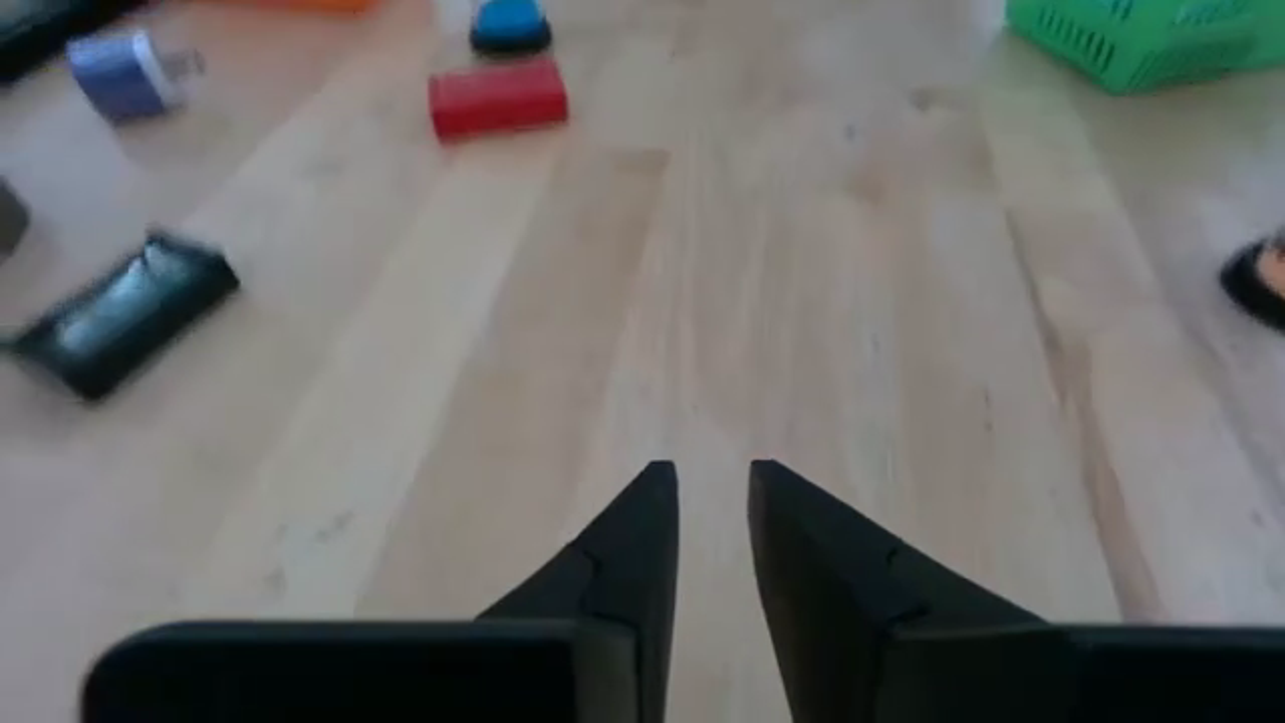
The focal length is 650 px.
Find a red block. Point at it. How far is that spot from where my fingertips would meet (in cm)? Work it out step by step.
Where the fingertips would meet: at (708, 481), depth ≈ 11.0 cm
Red block: at (488, 99), depth ≈ 29.0 cm
Ahead = object depth - fingertip depth = 29.0 - 11.0 = 18.0 cm
Right of the fingertips ≈ -8.1 cm
Down from the fingertips ≈ -13.9 cm
Total distance = √(ahead² + right² + down²) = √(18.0² + (-8.1)² + (-13.9)²) = 24.1 cm
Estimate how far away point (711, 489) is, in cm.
18.0
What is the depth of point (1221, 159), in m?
0.282
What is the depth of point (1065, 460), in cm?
18.4
